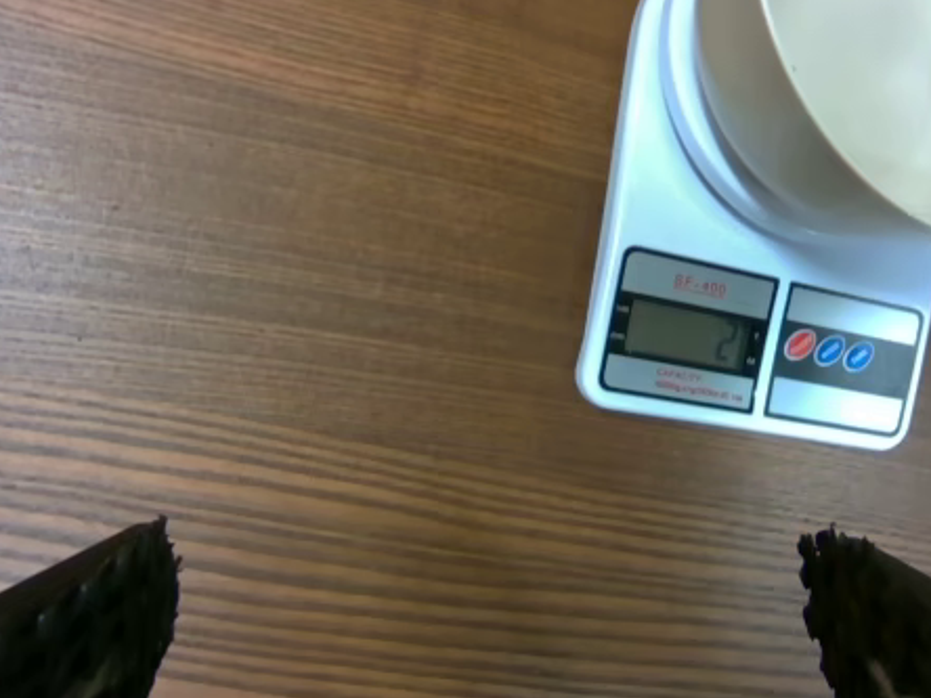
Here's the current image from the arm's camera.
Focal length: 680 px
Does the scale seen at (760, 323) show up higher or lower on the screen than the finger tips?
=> higher
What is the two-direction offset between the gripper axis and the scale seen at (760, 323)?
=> 10.0 centimetres to the right / 4.6 centimetres down
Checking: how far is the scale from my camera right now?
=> 27.0 centimetres
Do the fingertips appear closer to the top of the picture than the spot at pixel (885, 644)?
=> yes
